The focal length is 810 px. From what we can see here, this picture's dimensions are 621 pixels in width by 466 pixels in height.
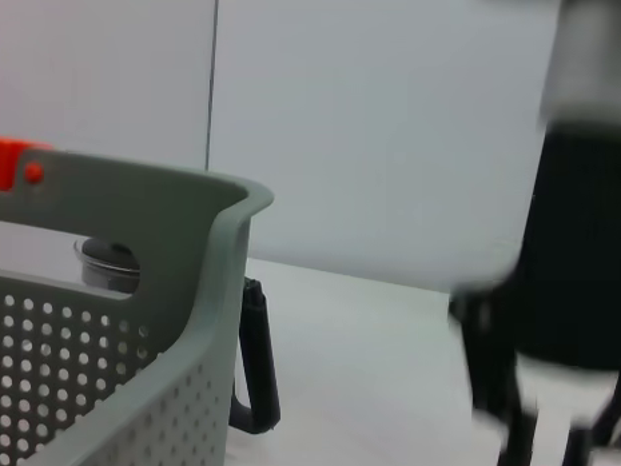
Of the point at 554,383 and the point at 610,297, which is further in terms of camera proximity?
the point at 554,383

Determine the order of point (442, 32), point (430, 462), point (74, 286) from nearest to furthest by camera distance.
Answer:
point (74, 286), point (430, 462), point (442, 32)

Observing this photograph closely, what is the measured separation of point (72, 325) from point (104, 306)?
20mm

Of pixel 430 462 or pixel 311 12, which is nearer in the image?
pixel 430 462

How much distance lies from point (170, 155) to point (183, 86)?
0.257 ft

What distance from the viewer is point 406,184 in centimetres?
86.2

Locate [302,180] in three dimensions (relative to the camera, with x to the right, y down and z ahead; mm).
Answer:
(-9, -57, 888)

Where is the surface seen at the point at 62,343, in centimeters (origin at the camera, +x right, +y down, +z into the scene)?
(-11.5, 5.1, 37.9)

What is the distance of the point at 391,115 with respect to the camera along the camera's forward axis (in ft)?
2.784

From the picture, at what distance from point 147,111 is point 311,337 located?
0.310m

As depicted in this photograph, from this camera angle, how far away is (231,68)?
877mm

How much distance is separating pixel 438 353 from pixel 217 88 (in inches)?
15.28

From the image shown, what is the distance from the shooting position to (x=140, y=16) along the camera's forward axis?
0.790 metres

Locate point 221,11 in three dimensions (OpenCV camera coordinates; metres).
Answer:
(-0.095, -0.236, 0.865)

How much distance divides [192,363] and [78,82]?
1.695 ft

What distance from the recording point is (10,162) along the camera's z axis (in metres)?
0.373

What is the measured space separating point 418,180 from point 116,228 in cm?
53.9

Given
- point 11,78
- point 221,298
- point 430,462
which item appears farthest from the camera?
point 11,78

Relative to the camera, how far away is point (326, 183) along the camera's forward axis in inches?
34.76

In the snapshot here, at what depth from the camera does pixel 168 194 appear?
0.348 m

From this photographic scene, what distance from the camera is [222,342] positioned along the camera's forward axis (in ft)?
0.976

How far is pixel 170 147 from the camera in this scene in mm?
895

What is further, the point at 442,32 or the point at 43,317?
the point at 442,32
